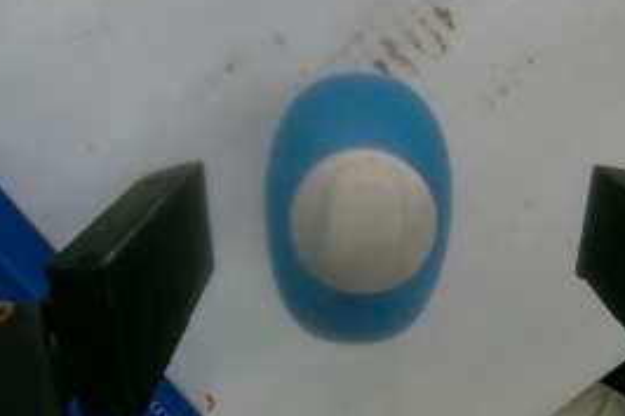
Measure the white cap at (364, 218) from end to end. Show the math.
Real size ≈ 3.2 cm
Edges: (364, 149), (364, 292)
Apparent size = 292 - 149 = 143 px
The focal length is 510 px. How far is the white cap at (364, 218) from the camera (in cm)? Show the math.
Depth = focal length * real size / apparent size = 510 * 3.2 / 143 = 11.4 cm
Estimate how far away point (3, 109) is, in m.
0.29
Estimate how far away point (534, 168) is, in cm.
30.2
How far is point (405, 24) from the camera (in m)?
0.29
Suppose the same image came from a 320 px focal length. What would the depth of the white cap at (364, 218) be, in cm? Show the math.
Depth = focal length * real size / apparent size = 320 * 3.2 / 143 = 7.2 cm
